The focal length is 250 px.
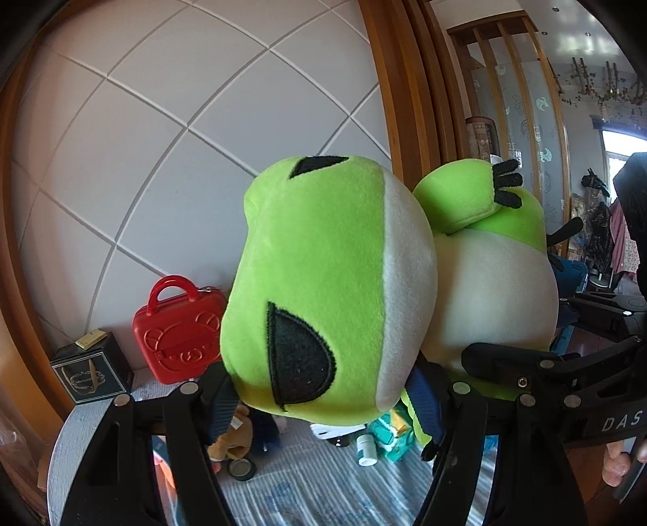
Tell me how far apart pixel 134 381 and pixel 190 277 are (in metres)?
0.409

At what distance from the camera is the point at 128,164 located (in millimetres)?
505

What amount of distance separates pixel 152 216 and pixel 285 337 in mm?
729

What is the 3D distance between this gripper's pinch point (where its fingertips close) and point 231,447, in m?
0.393

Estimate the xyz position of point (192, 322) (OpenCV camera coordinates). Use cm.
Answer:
(-33.1, 12.3, 56.2)

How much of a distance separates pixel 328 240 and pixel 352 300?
0.067ft

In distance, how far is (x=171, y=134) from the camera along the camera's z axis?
54.6 centimetres

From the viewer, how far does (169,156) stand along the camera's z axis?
0.564m

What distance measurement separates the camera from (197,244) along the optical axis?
67.7cm

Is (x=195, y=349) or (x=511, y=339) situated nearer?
(x=511, y=339)

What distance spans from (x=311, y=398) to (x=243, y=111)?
2.660 ft

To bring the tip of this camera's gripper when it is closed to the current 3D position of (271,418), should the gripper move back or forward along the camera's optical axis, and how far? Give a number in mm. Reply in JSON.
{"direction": "forward", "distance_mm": 312}

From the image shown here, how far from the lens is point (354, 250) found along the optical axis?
78mm

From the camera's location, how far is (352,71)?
0.735 m

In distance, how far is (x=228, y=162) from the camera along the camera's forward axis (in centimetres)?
65.7

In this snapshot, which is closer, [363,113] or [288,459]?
[288,459]

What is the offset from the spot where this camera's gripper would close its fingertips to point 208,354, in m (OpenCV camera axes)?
(-0.308, 0.184, 0.470)

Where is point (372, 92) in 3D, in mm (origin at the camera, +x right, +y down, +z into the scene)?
(204, -738, 799)

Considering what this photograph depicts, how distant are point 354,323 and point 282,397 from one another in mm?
39

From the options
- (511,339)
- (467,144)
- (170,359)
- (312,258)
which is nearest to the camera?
(312,258)

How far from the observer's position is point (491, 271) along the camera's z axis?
10.2 centimetres

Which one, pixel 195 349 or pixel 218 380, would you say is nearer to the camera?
pixel 218 380

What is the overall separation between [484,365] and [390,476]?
14.99 inches

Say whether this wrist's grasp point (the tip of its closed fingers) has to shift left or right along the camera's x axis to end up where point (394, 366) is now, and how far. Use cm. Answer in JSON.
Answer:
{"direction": "right", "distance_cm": 2.6}

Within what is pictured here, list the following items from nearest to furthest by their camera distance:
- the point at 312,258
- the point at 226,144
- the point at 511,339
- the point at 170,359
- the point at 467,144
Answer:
the point at 312,258 → the point at 511,339 → the point at 170,359 → the point at 226,144 → the point at 467,144

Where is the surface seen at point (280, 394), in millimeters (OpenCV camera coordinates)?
(-15, 44, 83)

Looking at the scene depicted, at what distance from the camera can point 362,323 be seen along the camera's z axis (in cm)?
7.8
